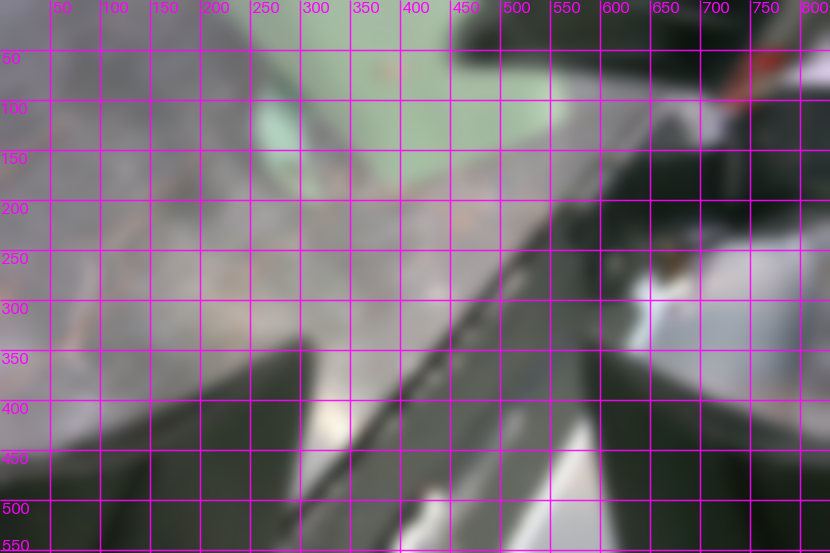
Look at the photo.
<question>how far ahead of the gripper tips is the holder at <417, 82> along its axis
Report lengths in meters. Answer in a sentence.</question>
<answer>Along the tool axis, the holder at <417, 82> sits beyond the tool tip by 0.077 metres.</answer>
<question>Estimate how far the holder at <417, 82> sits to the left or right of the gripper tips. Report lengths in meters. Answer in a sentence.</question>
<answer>Taken left-right from the claw, the holder at <417, 82> is located 0.009 metres to the left.</answer>
